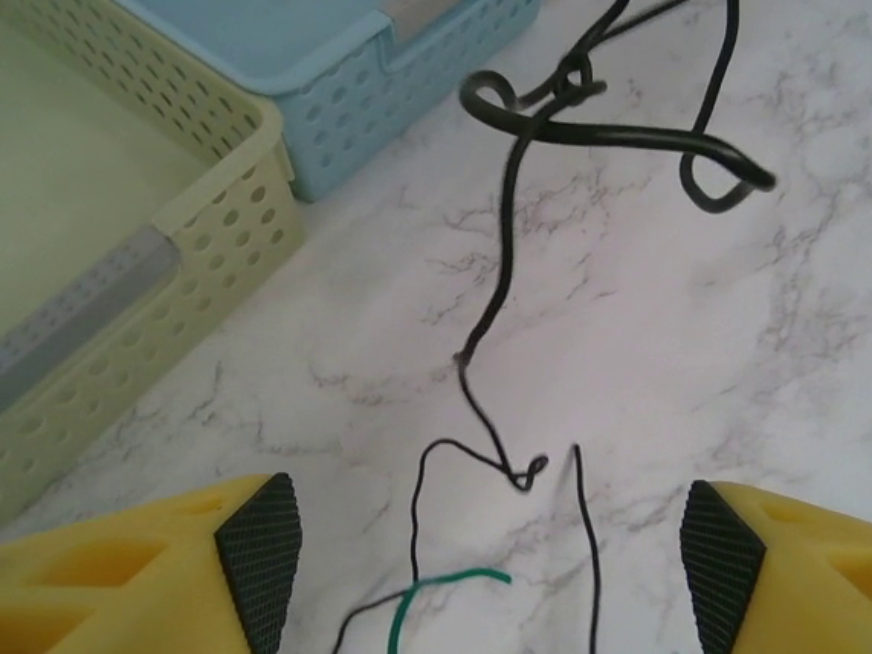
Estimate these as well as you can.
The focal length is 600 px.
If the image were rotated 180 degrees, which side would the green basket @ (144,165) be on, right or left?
Right.
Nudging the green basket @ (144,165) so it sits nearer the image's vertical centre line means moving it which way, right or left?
Right.
